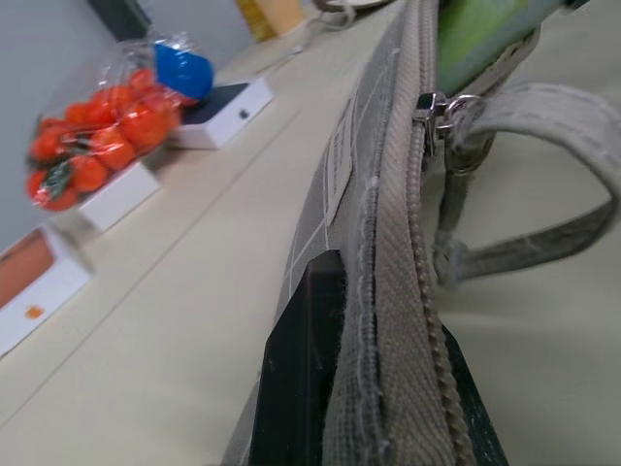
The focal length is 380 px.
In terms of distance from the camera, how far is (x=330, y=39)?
0.50 m

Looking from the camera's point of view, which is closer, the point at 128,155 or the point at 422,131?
the point at 422,131

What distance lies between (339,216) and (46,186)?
1.145ft

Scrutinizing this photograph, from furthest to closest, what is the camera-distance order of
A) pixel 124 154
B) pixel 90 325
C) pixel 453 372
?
pixel 124 154 > pixel 90 325 > pixel 453 372

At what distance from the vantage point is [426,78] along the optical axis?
8.0 cm

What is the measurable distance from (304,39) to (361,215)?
1.920ft

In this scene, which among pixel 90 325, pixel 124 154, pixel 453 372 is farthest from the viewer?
pixel 124 154

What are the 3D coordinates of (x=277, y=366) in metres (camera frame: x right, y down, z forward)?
(-0.006, 0.022, 0.065)

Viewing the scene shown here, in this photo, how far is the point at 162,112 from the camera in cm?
38.5

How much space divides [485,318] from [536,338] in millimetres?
15

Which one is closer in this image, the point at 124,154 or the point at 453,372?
the point at 453,372

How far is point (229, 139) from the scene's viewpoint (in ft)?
1.30

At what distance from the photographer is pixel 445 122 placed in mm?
75

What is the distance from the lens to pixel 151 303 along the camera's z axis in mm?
246

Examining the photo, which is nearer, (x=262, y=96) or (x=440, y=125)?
(x=440, y=125)

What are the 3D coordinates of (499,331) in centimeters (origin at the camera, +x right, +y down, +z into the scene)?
(6.0, 3.0, 12.0)

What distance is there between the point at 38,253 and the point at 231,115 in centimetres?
22.5

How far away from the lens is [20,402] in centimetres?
23.8

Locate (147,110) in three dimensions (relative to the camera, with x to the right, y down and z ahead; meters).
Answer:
(-0.160, -0.124, 0.376)

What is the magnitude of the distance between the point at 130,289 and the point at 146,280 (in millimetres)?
15

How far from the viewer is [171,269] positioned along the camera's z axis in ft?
0.87

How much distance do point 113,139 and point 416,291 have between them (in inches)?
14.83

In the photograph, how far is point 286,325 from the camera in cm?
7.0
